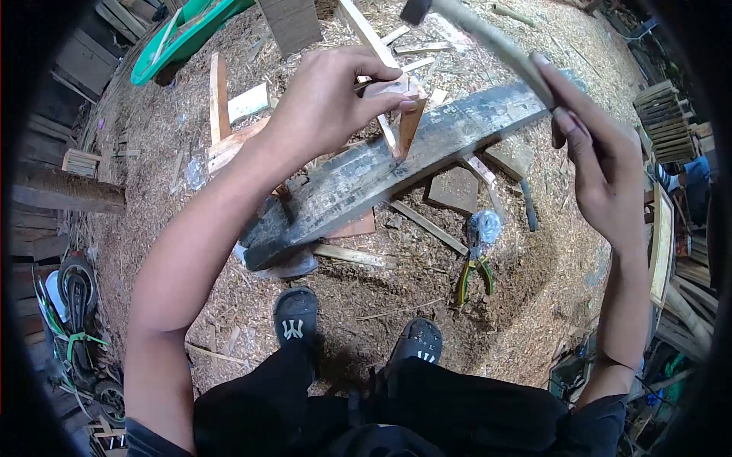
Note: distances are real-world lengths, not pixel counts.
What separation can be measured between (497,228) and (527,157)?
0.22 metres

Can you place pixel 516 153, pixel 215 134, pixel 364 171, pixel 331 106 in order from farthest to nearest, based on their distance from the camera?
1. pixel 516 153
2. pixel 364 171
3. pixel 215 134
4. pixel 331 106

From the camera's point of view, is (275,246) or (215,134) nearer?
(215,134)

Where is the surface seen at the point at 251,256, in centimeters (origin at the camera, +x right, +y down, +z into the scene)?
(-25.3, 4.5, 45.4)

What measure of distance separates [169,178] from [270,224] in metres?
0.49

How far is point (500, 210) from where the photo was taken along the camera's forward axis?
53.1 cm

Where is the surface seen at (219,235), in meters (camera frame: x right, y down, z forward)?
(-0.120, -0.001, 0.160)

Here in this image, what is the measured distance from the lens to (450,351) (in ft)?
1.83

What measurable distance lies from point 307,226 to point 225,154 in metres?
0.25

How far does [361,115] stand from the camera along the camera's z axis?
17.4cm

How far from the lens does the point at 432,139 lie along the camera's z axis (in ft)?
1.44

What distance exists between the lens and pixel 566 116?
104 millimetres

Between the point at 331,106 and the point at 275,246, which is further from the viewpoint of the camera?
the point at 275,246

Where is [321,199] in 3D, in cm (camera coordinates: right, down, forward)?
(-9.3, -7.0, 44.5)

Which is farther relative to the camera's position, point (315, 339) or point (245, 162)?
point (315, 339)

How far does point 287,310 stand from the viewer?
1.674ft

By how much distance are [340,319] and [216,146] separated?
47.0cm

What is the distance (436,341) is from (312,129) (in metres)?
0.54

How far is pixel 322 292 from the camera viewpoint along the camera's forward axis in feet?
1.81

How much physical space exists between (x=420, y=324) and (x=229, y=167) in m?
0.53

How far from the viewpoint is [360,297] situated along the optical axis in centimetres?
54.7

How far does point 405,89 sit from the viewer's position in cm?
19.6

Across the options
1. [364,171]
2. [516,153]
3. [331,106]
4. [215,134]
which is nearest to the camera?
[331,106]
